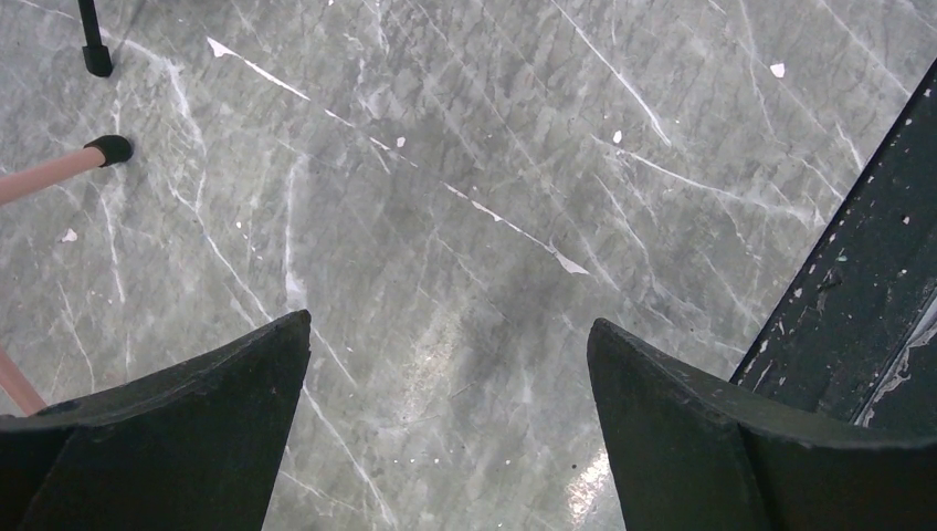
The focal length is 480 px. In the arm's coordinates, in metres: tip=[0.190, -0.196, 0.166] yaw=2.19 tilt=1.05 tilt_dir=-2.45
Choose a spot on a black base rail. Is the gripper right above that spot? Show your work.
Black base rail: at (866, 282)
Spot straight below the gripper: (490, 335)
Gap right in the image ~ 0.219 m
Gap up in the image ~ 0.030 m
Image right, in the arm's axes = (cos(yaw), sin(yaw)) = (cos(2.19), sin(2.19)) = (-0.580, 0.814)
Image up, in the arm's axes = (-sin(yaw), cos(yaw)) = (-0.814, -0.580)
Move = gap right * image right + gap up * image up = 0.219 * (-0.580, 0.814) + 0.030 * (-0.814, -0.580) = (-0.151, 0.161) m
New position = tip + move = (0.190, -0.196) + (-0.151, 0.161) = (0.039, -0.035) m
Distance to move = sqrt((-0.151)**2 + 0.161**2) = 0.221 m
Lined up (within 0.02 m)? 0.221 >= 0.02, so no
